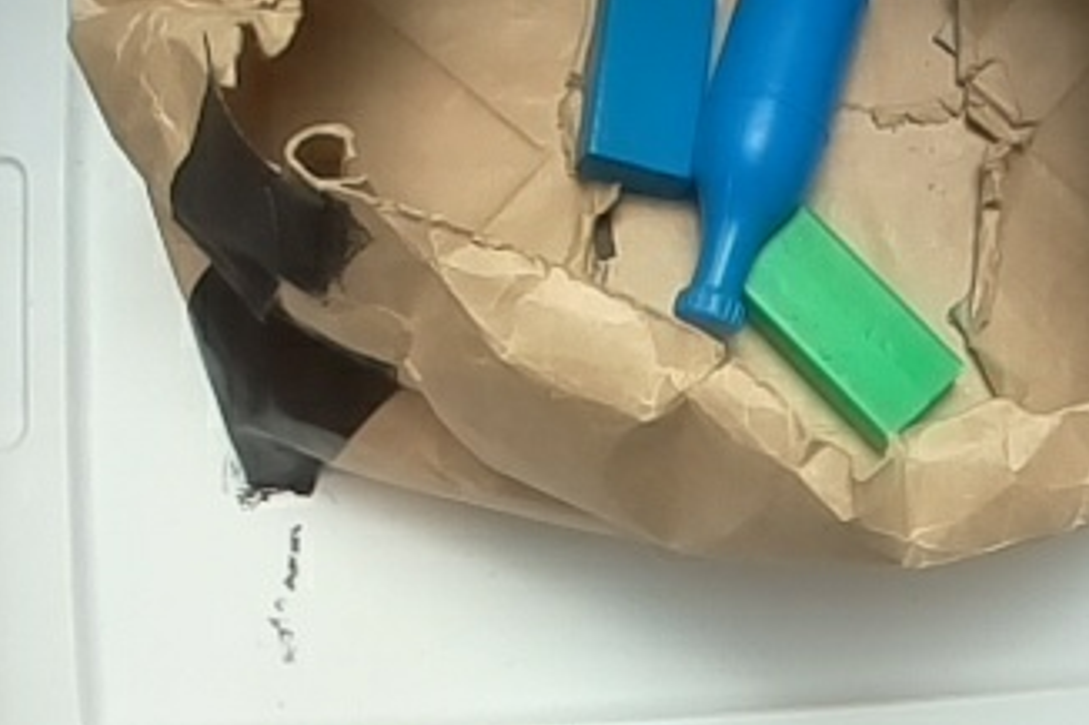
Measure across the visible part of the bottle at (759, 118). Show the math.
Actual size ≈ 3.3 cm
Edges: (706, 102), (827, 140)
Size in pixels = √((827 − 706)² + (140 − 102)²) = 127 px
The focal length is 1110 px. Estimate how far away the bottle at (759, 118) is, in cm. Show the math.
Distance from the camera = focal length × actual size / size in pixels = 1110 × 3.3 / 127 = 28.8 cm
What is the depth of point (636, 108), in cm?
28.5
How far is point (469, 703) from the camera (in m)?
0.298
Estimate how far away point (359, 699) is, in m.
0.298
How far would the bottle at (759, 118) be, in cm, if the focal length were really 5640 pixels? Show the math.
Distance from the camera = focal length × actual size / size in pixels = 5640 × 3.3 / 127 = 146.6 cm
